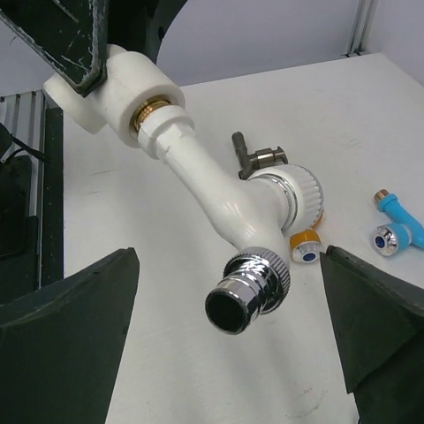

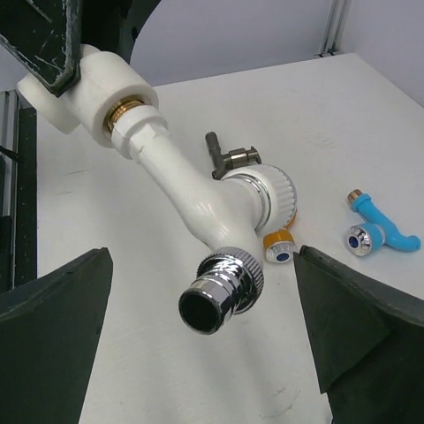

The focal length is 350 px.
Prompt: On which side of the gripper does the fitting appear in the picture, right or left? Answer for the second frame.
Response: right

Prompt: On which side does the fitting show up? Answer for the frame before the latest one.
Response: right

